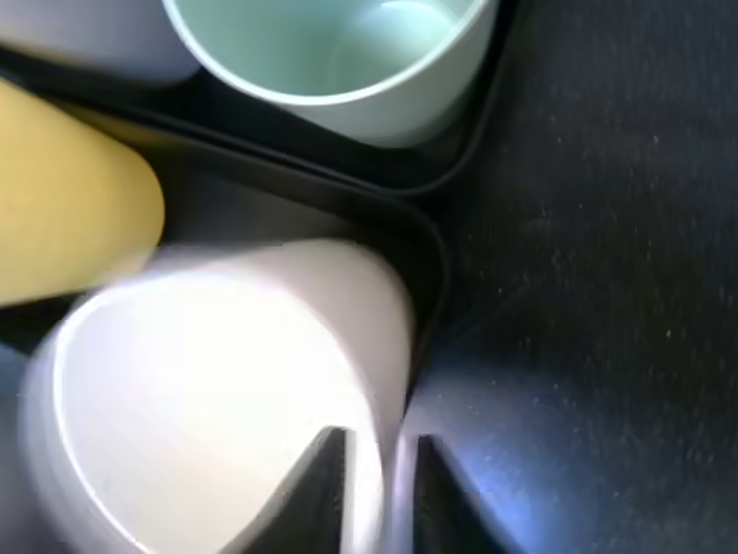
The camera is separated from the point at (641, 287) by one hundred seventy-one millimetres.
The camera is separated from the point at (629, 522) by one hundred seventy-five millimetres.
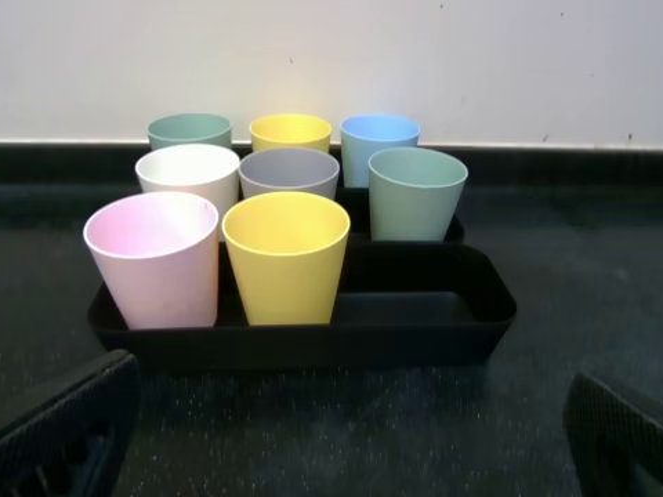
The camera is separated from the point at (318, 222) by three hundred twelve millimetres.
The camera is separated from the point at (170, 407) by two hundred sixty-seven millimetres.
